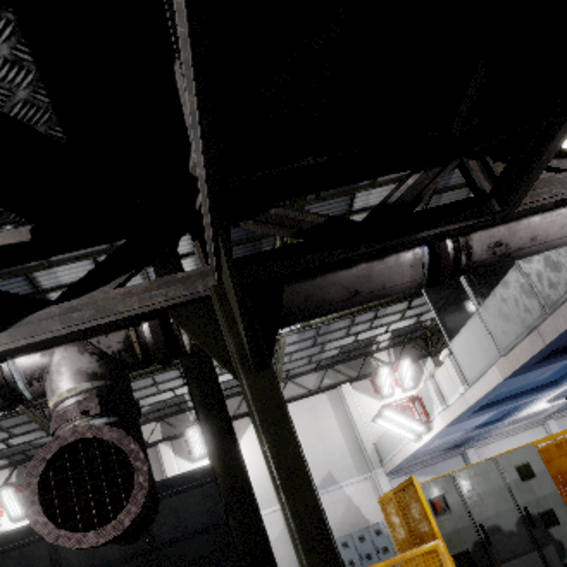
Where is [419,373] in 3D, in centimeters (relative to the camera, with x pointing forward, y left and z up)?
(2434, -615, -418)

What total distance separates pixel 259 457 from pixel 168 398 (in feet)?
14.7

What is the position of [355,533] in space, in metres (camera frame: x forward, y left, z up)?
(20.24, -2.80, -9.71)

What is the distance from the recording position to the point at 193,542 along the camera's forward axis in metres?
11.7

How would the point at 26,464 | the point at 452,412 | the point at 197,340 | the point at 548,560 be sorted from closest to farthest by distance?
1. the point at 197,340
2. the point at 548,560
3. the point at 452,412
4. the point at 26,464

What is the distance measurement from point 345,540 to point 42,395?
19.4 metres

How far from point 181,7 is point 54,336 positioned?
1.99 metres

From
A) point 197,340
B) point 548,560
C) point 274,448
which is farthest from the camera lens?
point 548,560

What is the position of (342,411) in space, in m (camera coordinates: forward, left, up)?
(23.28, -2.56, -5.64)

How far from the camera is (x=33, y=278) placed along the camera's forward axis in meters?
12.3

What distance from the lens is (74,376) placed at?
3.22 meters

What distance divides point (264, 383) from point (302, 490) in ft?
2.00

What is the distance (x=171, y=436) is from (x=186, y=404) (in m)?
1.48

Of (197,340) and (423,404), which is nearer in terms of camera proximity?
(197,340)

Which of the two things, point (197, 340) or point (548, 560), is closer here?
point (197, 340)

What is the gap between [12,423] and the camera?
1843 centimetres

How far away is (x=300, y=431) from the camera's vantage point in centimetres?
2274

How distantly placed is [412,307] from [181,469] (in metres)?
11.3

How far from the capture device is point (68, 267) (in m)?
12.4

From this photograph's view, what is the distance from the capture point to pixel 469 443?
22.0m

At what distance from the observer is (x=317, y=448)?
22.4 meters

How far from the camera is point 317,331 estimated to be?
20385 millimetres
